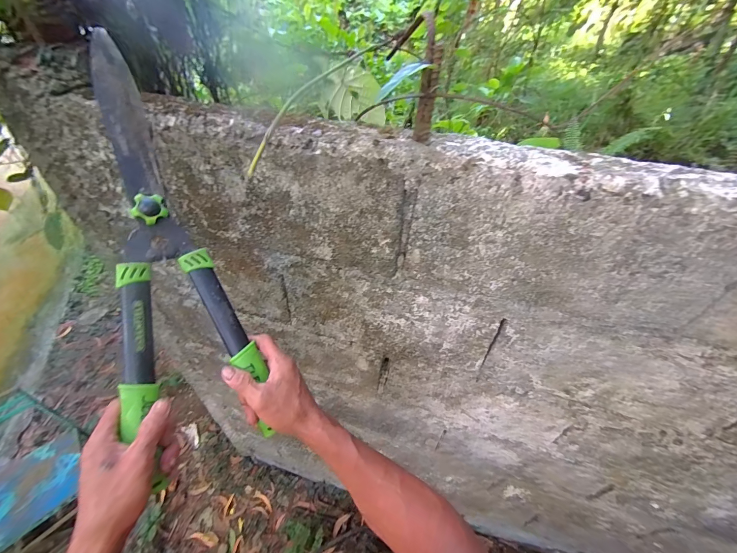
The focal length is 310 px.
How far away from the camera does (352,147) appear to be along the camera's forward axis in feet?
1.32

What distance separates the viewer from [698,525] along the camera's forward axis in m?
0.76

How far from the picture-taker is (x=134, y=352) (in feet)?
1.19

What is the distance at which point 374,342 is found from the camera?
0.65 meters

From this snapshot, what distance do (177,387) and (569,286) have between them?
81.78 inches

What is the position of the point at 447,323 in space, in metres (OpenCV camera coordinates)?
(0.142, 0.084, 0.559)

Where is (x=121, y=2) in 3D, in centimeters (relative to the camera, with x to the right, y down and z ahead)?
(-50.0, -55.5, 63.0)

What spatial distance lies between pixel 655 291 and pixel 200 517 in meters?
1.85

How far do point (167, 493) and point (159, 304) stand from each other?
3.868ft

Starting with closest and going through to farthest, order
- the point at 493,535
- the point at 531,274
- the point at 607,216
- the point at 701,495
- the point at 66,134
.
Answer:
the point at 607,216
the point at 531,274
the point at 66,134
the point at 701,495
the point at 493,535

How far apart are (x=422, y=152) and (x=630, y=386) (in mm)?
540

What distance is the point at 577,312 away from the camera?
1.573ft

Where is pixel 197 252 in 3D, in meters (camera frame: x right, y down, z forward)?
(-0.223, -0.031, 0.405)

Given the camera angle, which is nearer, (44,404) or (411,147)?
(411,147)

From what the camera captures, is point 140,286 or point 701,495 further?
point 701,495

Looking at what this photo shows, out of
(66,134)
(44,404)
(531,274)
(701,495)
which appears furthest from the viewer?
(44,404)

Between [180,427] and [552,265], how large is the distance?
200.2 centimetres

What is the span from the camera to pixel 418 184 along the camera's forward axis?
0.40 m

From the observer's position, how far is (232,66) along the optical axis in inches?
36.33

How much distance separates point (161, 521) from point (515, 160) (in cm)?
187.9

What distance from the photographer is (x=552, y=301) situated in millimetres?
476

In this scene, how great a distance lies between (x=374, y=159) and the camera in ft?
1.30

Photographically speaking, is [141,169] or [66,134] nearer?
[141,169]
